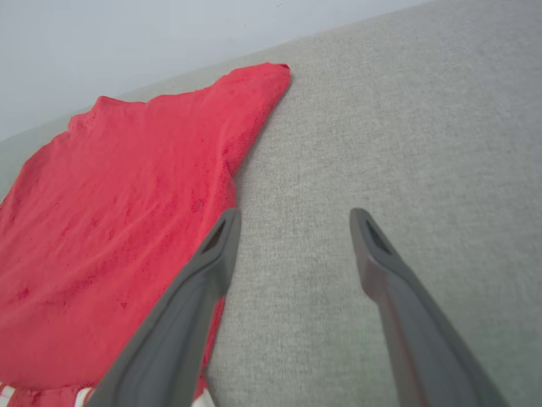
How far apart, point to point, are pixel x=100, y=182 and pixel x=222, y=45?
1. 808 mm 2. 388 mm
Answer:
2
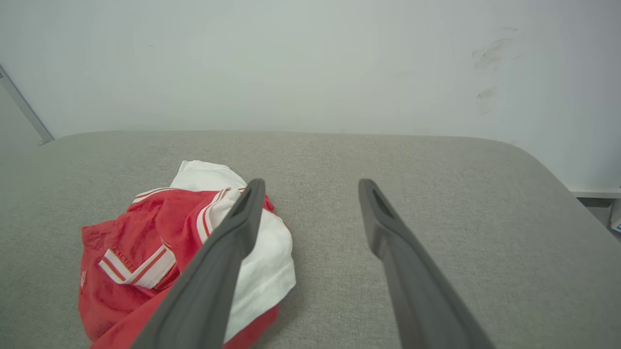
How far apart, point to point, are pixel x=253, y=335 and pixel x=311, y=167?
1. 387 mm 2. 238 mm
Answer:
2
